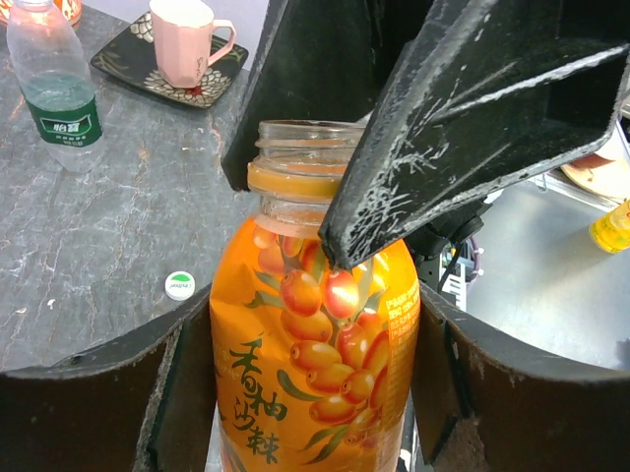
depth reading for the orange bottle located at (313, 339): 3.6 inches
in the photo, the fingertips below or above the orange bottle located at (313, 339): above
